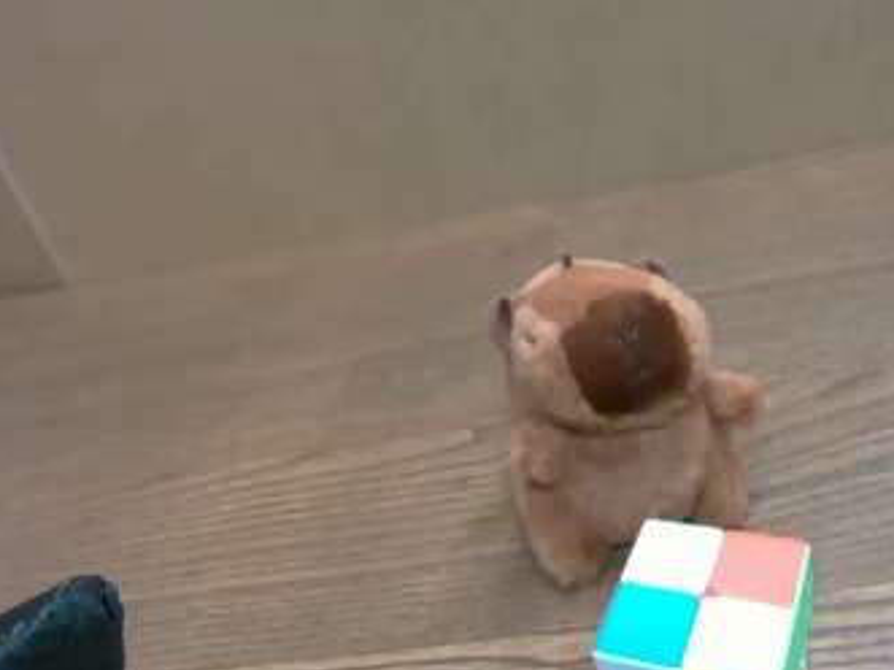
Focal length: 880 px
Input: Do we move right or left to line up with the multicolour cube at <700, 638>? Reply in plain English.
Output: To center on the multicolour cube at <700, 638>, the arm must translate right.
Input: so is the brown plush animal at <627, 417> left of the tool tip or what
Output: no
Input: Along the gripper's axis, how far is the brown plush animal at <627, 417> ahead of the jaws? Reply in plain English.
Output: The approach depth from the fingertips to the brown plush animal at <627, 417> is about 0.165 m.
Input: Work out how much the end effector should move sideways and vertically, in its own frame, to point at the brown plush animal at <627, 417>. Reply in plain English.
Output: The in-plane displacement from the gripper axis to the brown plush animal at <627, 417> amounts to 0.023 m to the right and 0.080 m down.
